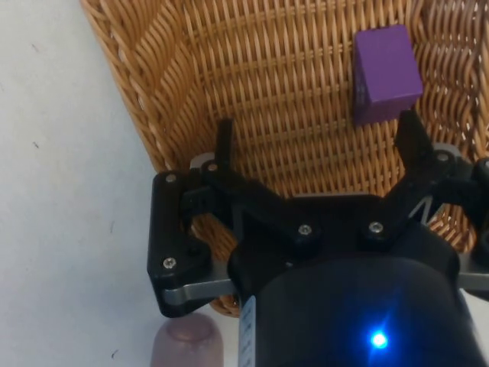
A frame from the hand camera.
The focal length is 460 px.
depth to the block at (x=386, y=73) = 27 cm.
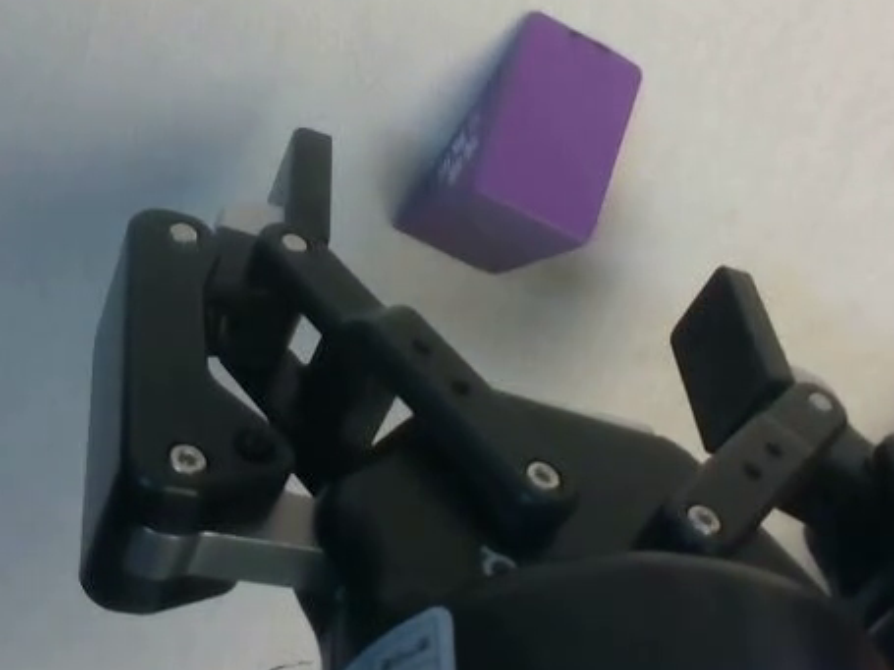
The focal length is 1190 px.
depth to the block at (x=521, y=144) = 24 cm.
